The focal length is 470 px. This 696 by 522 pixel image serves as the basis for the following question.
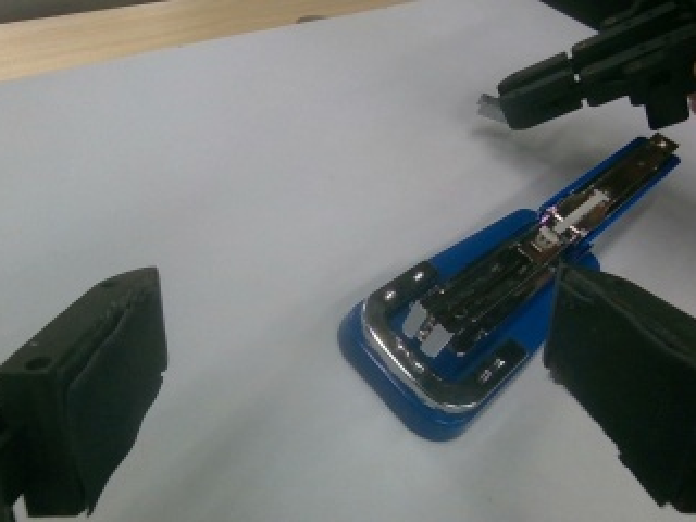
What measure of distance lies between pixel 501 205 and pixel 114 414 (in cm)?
23.0

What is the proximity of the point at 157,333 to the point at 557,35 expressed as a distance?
1.641 feet

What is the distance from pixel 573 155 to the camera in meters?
0.317

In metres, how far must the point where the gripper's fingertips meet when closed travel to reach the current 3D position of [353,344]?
0.063

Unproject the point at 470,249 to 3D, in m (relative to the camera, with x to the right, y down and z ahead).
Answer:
(0.054, -0.005, 0.213)

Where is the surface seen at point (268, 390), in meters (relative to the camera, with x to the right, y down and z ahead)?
(-0.027, 0.044, 0.158)

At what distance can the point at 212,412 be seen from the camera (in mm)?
148

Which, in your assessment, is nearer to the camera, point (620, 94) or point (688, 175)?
point (620, 94)

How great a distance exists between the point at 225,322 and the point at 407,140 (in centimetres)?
16.5

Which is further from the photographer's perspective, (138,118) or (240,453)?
(138,118)

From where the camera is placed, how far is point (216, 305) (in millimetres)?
174

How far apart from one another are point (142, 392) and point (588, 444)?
0.536 feet

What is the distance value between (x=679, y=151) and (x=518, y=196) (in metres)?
0.178

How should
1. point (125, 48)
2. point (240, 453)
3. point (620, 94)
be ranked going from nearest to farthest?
point (240, 453) → point (620, 94) → point (125, 48)

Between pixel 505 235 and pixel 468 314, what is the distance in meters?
0.076

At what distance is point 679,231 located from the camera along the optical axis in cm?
29.0

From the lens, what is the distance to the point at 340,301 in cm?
19.1

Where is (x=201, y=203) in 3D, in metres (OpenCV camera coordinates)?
(-0.066, -0.026, 0.205)

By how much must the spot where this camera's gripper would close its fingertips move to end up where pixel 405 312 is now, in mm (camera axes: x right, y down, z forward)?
(20, 12, 60)

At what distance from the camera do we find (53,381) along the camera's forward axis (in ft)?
0.191

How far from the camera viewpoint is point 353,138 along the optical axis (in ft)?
0.878

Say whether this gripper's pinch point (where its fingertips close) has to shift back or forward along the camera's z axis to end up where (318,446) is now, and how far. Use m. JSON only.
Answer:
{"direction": "forward", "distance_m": 0.038}

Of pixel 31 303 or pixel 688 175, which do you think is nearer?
pixel 31 303

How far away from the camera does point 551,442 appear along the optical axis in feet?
0.575

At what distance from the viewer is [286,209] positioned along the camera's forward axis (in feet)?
0.711

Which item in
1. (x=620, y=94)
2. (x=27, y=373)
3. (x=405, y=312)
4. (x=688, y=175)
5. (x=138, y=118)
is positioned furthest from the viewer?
(x=688, y=175)

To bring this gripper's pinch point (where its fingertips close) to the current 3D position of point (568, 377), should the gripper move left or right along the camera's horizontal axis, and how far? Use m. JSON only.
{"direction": "right", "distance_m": 0.041}
